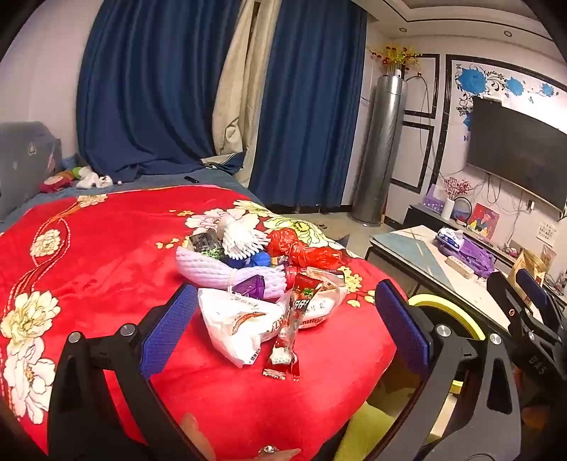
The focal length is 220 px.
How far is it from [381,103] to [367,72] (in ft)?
1.50

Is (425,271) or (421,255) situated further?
(421,255)

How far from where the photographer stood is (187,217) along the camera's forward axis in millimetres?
482

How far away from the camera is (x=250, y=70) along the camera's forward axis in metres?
1.44

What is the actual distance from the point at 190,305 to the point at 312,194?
2269mm

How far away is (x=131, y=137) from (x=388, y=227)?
9.143 feet

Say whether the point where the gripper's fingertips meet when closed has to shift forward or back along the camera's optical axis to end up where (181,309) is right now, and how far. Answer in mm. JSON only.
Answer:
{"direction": "back", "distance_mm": 43}

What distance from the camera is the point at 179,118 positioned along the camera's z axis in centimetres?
139.7

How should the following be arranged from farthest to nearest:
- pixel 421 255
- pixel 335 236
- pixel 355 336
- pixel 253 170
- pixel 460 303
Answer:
pixel 253 170
pixel 335 236
pixel 421 255
pixel 460 303
pixel 355 336

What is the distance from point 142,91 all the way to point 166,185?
0.87 m

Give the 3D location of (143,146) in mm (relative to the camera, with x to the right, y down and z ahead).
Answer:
(-1012, -574, 1262)

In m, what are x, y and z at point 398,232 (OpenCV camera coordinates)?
(0.637, 0.034, 1.095)

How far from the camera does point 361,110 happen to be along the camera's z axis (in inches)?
86.09

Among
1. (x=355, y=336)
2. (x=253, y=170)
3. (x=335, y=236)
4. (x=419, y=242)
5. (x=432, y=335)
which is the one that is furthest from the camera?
(x=253, y=170)

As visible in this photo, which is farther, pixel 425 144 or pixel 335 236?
pixel 425 144

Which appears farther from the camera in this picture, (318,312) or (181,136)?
(181,136)

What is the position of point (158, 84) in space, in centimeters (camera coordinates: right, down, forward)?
(-93.1, -105.5, 117.6)

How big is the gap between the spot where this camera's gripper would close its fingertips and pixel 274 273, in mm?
145

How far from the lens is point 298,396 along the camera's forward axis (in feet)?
0.52

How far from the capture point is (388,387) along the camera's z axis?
12.37 inches

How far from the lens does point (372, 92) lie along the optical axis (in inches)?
83.69

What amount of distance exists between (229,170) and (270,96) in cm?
78.4

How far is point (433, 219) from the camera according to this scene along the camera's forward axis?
162.6cm

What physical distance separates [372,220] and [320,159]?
3.110ft

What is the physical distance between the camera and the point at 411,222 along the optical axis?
1.83m

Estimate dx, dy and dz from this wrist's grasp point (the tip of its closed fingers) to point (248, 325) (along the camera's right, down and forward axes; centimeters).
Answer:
(-3.3, 5.9, 5.9)

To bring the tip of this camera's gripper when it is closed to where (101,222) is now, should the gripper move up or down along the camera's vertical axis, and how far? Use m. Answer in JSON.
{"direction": "up", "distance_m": 0.042}
